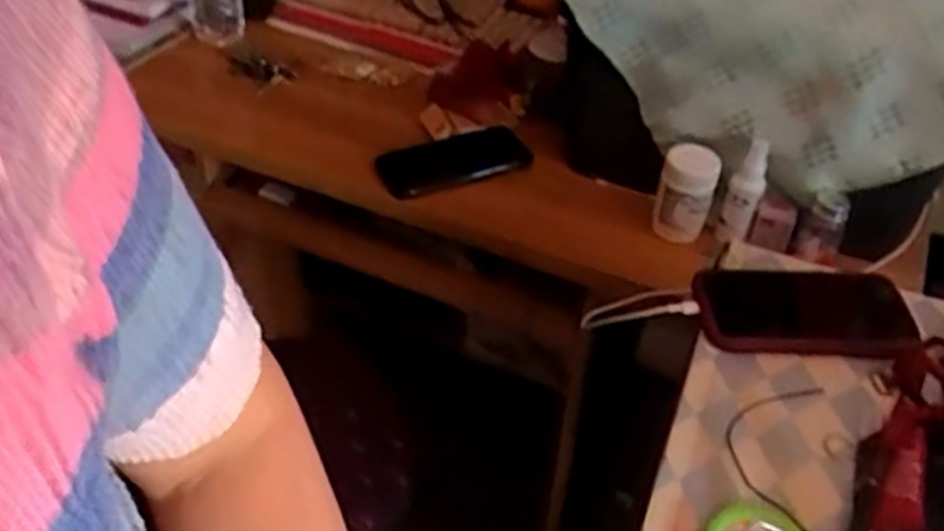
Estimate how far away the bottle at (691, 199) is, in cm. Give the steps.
Edges: (699, 144), (671, 242)
Real span across the line of sight ≈ 10.5 cm
Span in pixels = √((699 - 671)² + (242 - 144)²) = 102 px
Focal length ≈ 860 px
Distance from the camera = focal length · real span / span in pixels = 860 · 10.5 / 102 = 88.5 cm
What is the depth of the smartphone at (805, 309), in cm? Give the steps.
Edges: (699, 310), (914, 319)
Real span across the line of sight ≈ 16.2 cm
Span in pixels = √((914 - 699)² + (319 - 310)²) = 215 px
Distance from the camera = focal length · real span / span in pixels = 860 · 16.2 / 215 = 64.8 cm
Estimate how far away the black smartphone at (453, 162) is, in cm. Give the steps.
Edges: (380, 181), (526, 145)
Real span across the line of sight ≈ 17.3 cm
Span in pixels = √((526 - 380)² + (181 - 145)²) = 150 px
Distance from the camera = focal length · real span / span in pixels = 860 · 17.3 / 150 = 99.2 cm
